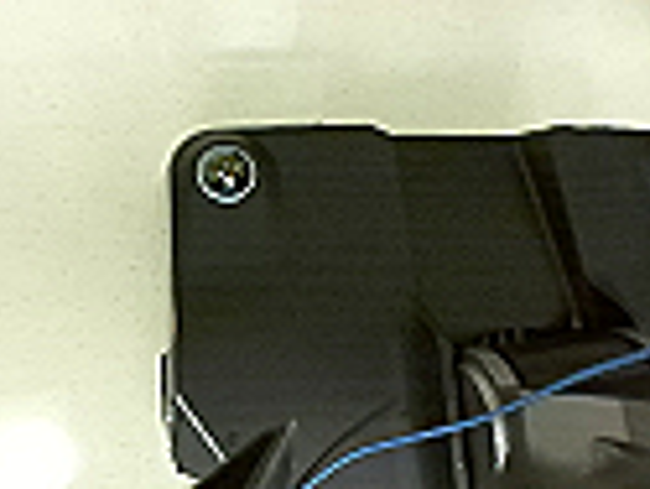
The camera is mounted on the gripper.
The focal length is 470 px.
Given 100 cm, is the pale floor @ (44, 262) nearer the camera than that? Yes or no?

Yes.

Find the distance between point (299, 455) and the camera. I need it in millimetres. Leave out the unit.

394

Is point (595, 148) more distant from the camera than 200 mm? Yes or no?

Yes.

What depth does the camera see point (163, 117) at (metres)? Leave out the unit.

0.752

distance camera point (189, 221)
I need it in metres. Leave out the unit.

0.442

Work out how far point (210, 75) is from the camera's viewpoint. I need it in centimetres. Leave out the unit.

77.5

